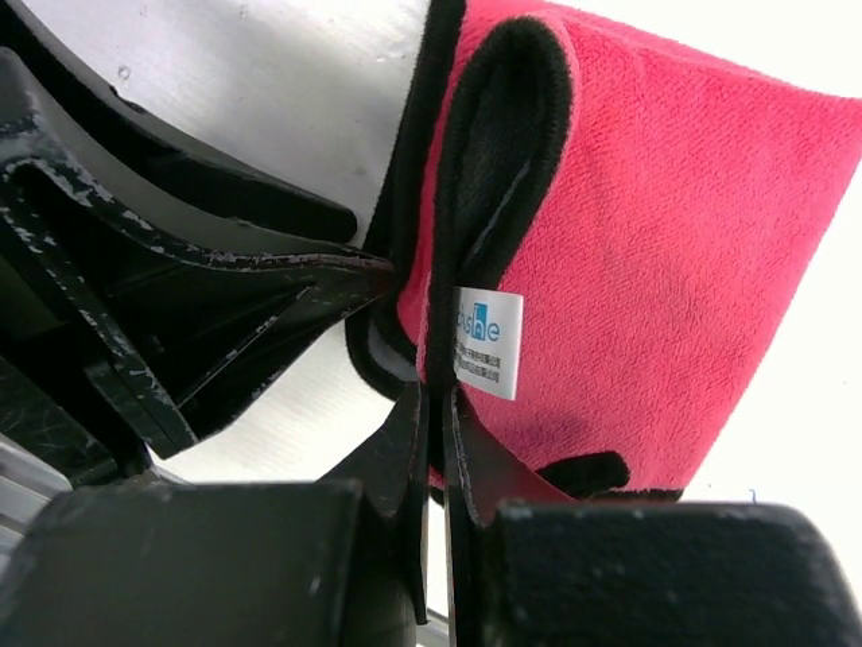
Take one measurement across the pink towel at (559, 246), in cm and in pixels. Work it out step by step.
Physical size ≈ 12.5 cm
Endpoints: (421, 202), (779, 317)
Size in the image = √((779 - 421)² + (317 - 202)²) = 376 px
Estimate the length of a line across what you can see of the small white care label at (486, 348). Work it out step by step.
Physical size ≈ 2.1 cm
Endpoints: (484, 390), (490, 291)
Size in the image = √((490 - 484)² + (390 - 291)²) = 99 px
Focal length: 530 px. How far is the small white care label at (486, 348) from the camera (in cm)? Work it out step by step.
Depth = focal length × physical size / size in the image = 530 × 2.1 / 99 = 11.2 cm
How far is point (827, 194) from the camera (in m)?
0.161
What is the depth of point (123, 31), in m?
0.171
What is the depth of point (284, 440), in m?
0.230
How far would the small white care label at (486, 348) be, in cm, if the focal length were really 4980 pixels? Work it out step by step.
Depth = focal length × physical size / size in the image = 4980 × 2.1 / 99 = 105.6 cm
